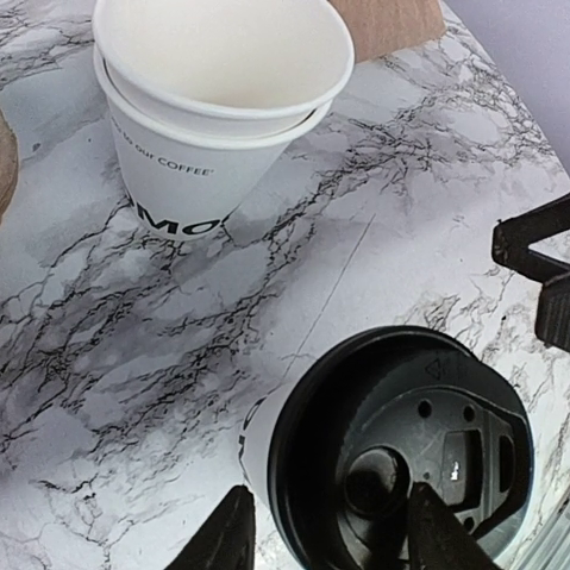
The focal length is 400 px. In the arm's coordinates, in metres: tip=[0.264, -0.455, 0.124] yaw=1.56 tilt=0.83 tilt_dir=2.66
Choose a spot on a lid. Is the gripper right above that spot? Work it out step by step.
Lid: pixel (396, 452)
Where the gripper would land: (330, 502)
Offset right in the picture ~ 0.015 m
Offset up in the picture ~ 0.013 m
Picture right, in the arm's axes = (cos(yaw), sin(yaw)) = (cos(1.56), sin(1.56)) = (0.011, 1.000)
Picture up, in the arm's axes = (-sin(yaw), cos(yaw)) = (-1.000, 0.011)
Move = offset right * picture right + offset up * picture up = 0.015 * (0.011, 1.000) + 0.013 * (-1.000, 0.011) = (-0.013, 0.015) m
Goal = tip + move = (0.264, -0.455) + (-0.013, 0.015) = (0.251, -0.440) m
Distance to move = sqrt((-0.013)**2 + 0.015**2) = 0.01985 m
Lined up (within 0.02 m)? 0.01985 < 0.02, so yes
